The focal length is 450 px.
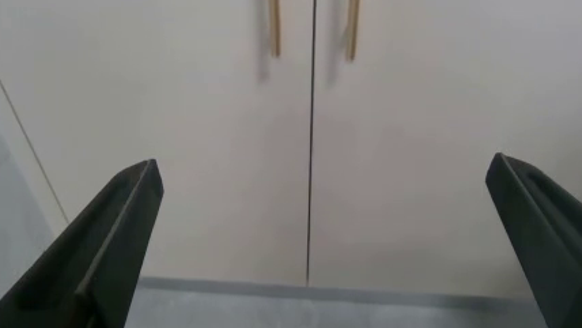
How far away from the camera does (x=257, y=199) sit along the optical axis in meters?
0.64

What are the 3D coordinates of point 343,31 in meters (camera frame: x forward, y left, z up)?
(0.470, -0.054, 0.138)

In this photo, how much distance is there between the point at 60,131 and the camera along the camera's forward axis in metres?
0.58

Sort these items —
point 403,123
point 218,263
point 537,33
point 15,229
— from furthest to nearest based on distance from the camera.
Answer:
1. point 218,263
2. point 15,229
3. point 403,123
4. point 537,33

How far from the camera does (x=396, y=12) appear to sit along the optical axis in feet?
1.49

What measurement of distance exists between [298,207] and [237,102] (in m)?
0.19

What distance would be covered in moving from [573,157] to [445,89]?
20.8 cm

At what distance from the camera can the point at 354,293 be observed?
0.87m

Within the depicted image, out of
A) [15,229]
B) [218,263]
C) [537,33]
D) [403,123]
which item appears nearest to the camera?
[537,33]

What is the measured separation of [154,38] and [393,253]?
18.62 inches

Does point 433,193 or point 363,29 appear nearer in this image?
point 363,29

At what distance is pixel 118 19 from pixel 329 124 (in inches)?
10.35

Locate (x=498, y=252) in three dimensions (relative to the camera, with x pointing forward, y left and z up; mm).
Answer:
(686, -326, -139)

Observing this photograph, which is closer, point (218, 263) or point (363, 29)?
point (363, 29)

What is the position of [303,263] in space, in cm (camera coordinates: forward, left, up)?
(73.4, -2.0, -16.7)

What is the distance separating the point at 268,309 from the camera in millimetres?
863

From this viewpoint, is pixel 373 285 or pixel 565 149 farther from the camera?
pixel 373 285

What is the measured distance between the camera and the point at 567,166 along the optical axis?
1.873 feet

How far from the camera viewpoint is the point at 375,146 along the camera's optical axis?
566 mm

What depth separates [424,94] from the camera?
1.682ft

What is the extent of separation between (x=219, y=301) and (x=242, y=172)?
0.39 metres

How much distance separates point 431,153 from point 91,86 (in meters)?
0.43

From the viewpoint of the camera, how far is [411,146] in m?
0.56
